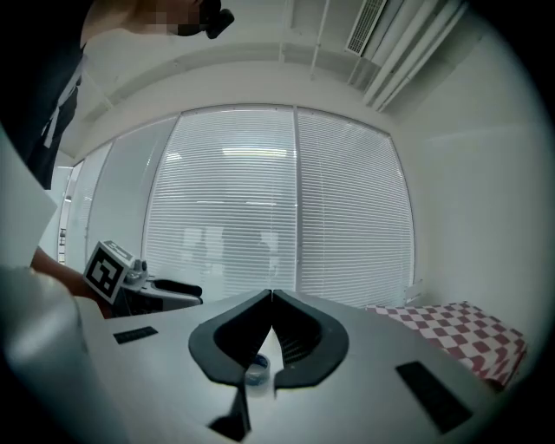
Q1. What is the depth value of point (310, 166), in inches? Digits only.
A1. 31.1

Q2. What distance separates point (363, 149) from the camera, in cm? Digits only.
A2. 84.2

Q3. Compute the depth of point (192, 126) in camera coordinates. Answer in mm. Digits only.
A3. 744

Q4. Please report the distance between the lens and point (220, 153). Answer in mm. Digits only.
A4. 743

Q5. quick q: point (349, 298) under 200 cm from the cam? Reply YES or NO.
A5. YES

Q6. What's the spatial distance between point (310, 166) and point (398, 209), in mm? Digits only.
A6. 778

